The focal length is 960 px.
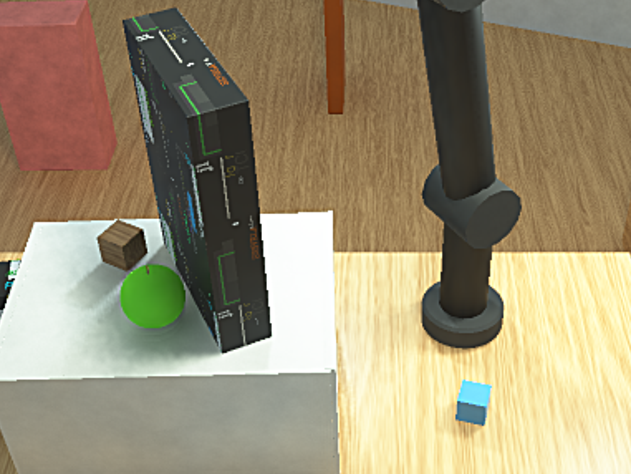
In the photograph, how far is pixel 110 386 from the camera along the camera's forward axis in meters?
0.959

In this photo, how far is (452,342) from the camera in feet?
3.927

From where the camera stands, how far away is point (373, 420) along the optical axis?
1123mm

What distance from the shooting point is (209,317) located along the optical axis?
973 mm

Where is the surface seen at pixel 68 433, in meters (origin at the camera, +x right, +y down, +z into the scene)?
(-0.262, 0.208, 1.005)

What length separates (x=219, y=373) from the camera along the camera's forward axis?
94.8 cm

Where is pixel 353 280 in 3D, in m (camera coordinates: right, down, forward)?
(0.051, 0.060, 1.311)

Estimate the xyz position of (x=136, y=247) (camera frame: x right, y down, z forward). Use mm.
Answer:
(-201, 12, 1073)

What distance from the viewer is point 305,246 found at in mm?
1095

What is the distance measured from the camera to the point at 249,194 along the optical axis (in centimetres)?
86.4

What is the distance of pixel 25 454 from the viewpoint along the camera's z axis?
1.029 meters

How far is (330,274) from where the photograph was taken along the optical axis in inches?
41.54
